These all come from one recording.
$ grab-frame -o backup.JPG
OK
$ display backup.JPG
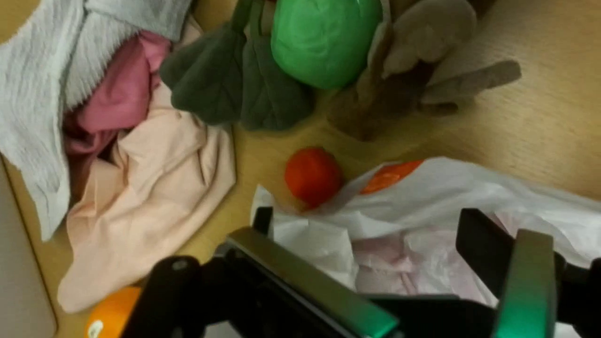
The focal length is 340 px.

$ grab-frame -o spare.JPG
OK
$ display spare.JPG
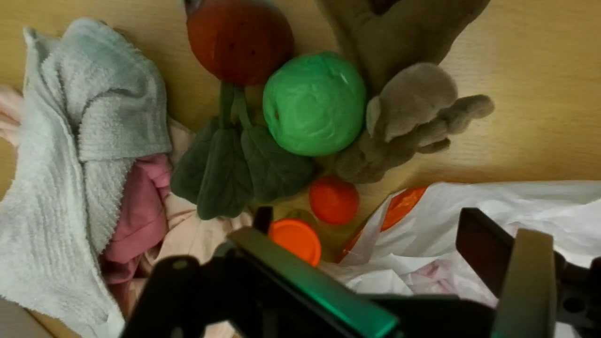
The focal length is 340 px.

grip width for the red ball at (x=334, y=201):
4.8 cm
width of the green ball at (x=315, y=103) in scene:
7.9 cm
